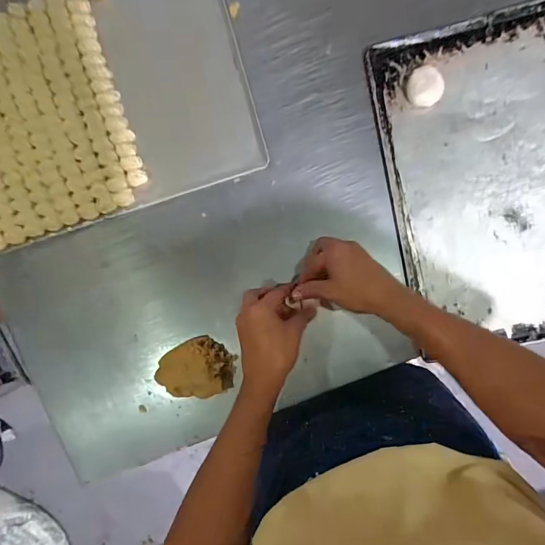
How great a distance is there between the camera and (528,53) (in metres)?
0.59

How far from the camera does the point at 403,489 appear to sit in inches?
12.49

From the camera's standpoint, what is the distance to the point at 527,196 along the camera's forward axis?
1.882ft

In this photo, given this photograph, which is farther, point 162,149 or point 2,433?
point 2,433

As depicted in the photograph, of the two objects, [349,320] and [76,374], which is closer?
[349,320]

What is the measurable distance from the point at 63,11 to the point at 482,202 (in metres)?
0.69

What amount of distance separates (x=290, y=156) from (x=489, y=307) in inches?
14.70

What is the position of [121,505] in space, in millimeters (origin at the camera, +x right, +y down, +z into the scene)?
(-691, 1076, 1647)

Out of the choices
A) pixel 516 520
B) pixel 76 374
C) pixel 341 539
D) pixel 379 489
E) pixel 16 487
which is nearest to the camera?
pixel 516 520

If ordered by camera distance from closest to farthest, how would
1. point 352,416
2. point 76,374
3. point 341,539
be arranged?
1. point 341,539
2. point 352,416
3. point 76,374

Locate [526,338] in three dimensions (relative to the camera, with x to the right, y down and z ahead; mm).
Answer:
(378, 100, 559)

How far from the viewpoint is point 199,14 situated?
632 millimetres

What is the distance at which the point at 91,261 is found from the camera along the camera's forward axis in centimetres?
64.4

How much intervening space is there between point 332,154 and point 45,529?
1894 mm

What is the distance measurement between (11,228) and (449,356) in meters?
0.67

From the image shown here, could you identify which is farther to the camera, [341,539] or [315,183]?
[315,183]

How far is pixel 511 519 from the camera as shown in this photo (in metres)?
0.26

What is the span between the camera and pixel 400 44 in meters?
0.60

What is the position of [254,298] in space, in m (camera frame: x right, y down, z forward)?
(-0.025, 0.040, 0.549)

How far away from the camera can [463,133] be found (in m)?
0.58

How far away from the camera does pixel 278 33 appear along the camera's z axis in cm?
63.0

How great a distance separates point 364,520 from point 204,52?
2.163 feet

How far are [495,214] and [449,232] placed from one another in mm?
70
